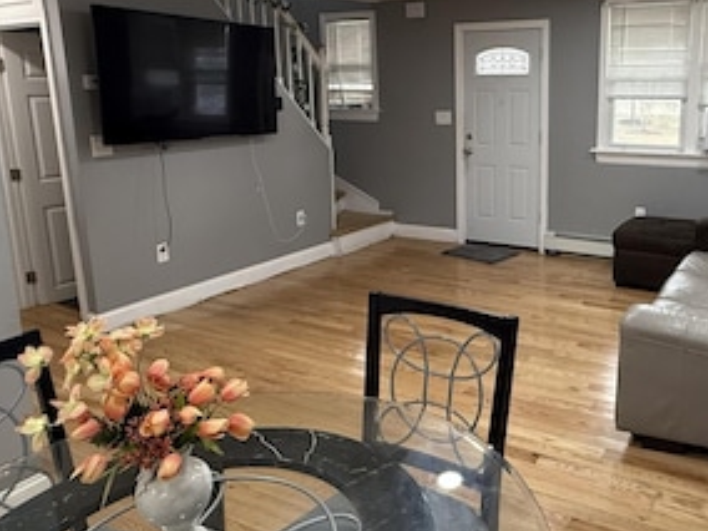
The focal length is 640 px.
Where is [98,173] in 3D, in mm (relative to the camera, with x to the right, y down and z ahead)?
(-1507, -609, 4419)

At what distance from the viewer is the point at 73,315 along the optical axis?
16.3ft

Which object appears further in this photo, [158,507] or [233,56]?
[233,56]

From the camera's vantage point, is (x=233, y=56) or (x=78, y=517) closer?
(x=78, y=517)

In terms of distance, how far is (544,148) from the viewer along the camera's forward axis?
5.46 meters

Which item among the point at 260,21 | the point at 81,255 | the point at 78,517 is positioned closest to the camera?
the point at 78,517

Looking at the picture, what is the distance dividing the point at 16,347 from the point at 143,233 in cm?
285

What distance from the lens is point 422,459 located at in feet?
5.58

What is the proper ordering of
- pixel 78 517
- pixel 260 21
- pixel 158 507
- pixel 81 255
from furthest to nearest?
pixel 260 21
pixel 81 255
pixel 78 517
pixel 158 507

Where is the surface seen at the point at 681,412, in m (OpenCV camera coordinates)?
(1.37, 0.60, 2.48)

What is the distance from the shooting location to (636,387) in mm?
2556

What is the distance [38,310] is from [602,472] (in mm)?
4108

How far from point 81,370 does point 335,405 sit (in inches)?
38.3

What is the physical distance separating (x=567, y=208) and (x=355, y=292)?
206cm

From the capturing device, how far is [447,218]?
20.6 ft

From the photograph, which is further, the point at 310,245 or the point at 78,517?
the point at 310,245

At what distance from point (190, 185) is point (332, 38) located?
2.84 meters

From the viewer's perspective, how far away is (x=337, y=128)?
22.5ft

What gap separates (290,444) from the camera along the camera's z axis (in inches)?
71.5

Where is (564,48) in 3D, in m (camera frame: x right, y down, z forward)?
(1.83, -1.87, 5.13)

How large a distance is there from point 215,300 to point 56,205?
4.23 ft

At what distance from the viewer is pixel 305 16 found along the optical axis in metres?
7.12

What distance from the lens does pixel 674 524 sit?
216 centimetres
